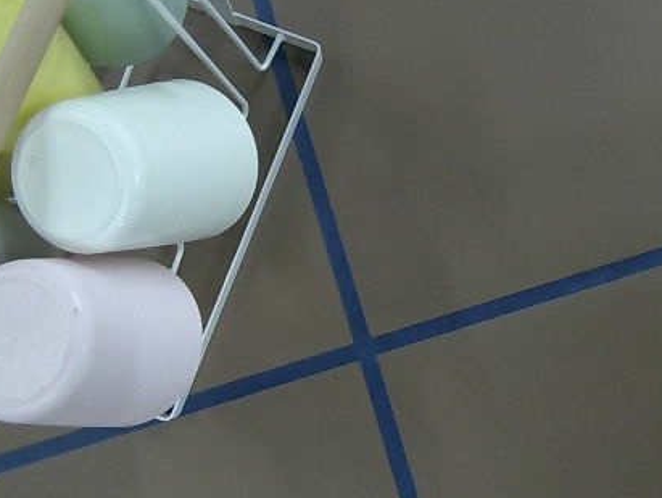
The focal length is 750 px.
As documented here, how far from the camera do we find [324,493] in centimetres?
41.3

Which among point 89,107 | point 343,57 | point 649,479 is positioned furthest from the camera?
point 343,57

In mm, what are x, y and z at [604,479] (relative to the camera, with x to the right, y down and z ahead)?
(148, 125, 402)

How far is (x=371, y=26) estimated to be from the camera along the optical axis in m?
0.444

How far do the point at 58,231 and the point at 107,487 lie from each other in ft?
0.644

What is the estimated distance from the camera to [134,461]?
0.424 m

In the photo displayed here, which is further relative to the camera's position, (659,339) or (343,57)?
(343,57)

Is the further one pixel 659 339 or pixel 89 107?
pixel 659 339

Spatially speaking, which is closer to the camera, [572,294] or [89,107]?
[89,107]

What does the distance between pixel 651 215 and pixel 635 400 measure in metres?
0.104

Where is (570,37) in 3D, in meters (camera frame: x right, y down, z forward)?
(0.141, -0.125, 0.433)

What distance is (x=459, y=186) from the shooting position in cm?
42.8

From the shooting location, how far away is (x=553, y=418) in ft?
1.339

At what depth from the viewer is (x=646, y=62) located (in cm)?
42.8

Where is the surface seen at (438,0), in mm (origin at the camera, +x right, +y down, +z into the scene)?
(65, -149, 443)

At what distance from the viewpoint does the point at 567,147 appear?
16.76 inches

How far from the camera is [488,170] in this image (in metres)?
0.428

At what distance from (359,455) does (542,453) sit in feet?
0.326

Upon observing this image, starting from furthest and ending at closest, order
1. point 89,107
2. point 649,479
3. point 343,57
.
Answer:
point 343,57 → point 649,479 → point 89,107

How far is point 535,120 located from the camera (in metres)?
0.429

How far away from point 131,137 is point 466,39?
237 millimetres

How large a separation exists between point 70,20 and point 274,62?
15.1 cm

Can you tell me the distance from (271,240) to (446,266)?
102 millimetres
